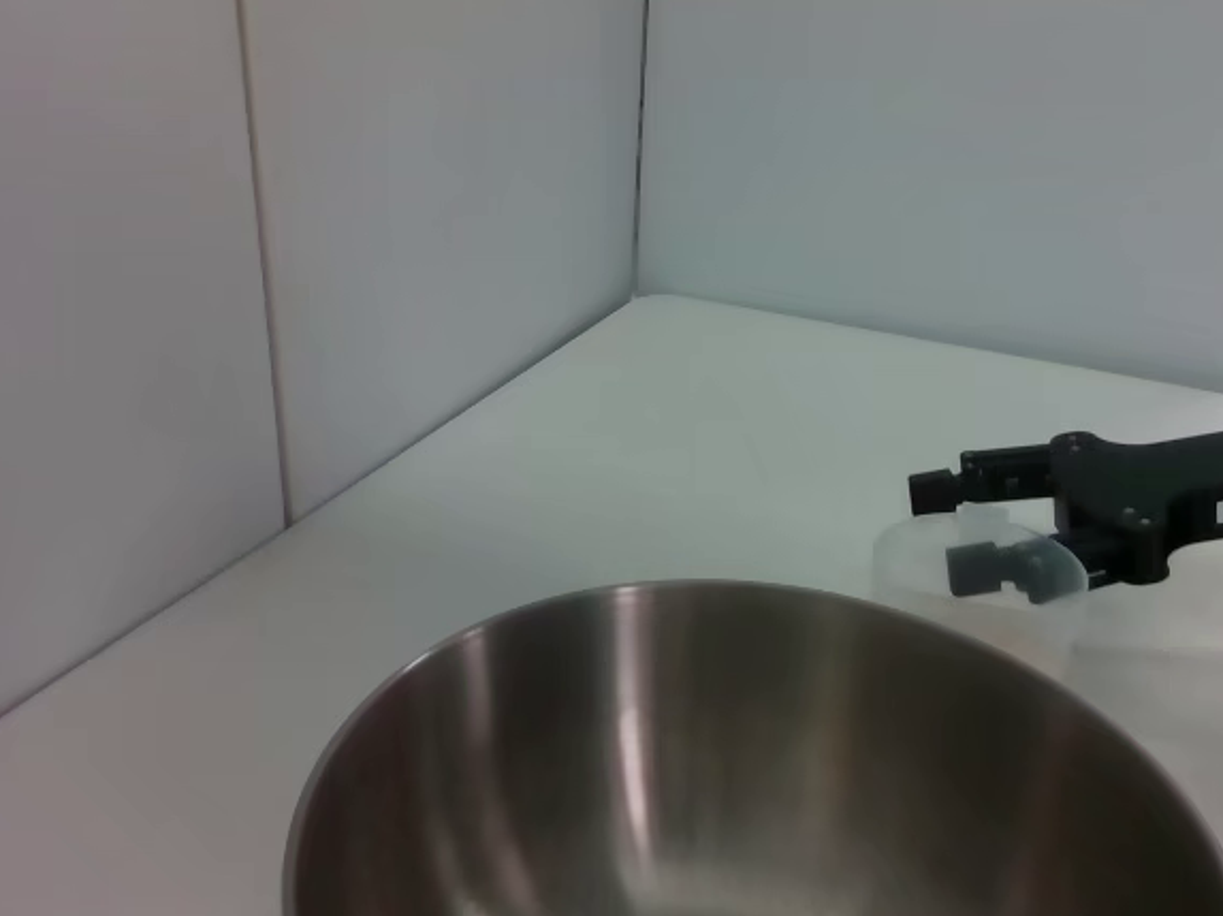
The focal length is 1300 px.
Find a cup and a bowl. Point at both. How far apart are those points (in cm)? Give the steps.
Cup: at (995, 594), depth ≈ 46.9 cm
Bowl: at (771, 799), depth ≈ 42.2 cm
Offset in the image plane ≈ 10.7 cm
Depth offset = 46.9 - 42.2 = 4.7 cm
Straight-line distance = √(offset in the image plane² + depth offset²) = √(10.7² + 4.7²) = 11.7 cm
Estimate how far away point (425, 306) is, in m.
0.691
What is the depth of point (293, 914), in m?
0.282
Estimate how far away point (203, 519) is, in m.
0.571
